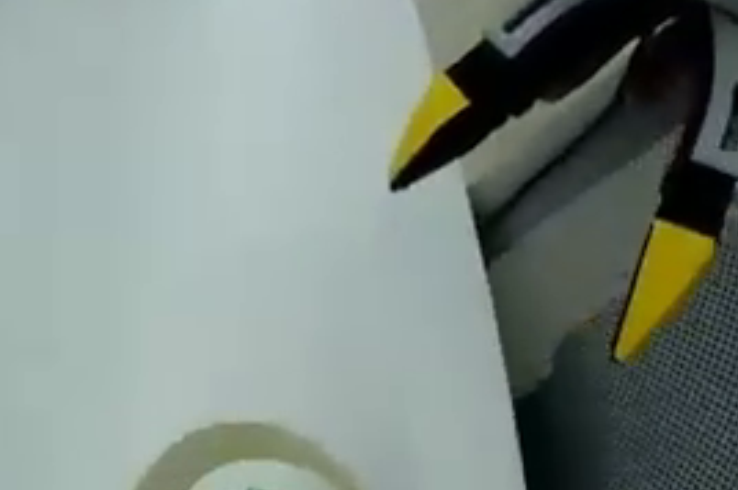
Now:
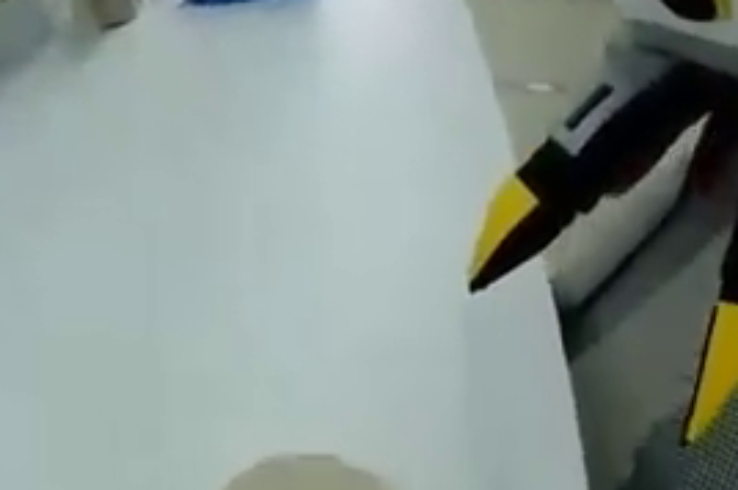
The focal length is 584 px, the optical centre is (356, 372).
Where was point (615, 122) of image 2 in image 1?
[557, 27]
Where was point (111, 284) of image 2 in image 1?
[6, 214]
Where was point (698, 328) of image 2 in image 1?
[631, 245]
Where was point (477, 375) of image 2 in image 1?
[396, 287]
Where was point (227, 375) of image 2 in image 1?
[133, 302]
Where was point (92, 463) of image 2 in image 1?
[2, 412]
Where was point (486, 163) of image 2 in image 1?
[399, 62]
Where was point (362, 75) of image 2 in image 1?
out of view
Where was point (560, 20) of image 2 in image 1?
out of view
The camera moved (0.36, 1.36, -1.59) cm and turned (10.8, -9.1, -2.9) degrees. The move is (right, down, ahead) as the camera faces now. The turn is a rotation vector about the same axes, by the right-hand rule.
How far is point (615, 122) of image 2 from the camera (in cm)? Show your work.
In image 1: (557, 27)
Lens distortion: too large to triangulate
Depth by eye ≈ 20.9 cm
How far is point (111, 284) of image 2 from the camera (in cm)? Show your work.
In image 1: (6, 214)
Lens distortion: too large to triangulate
Depth by eye ≈ 36.0 cm
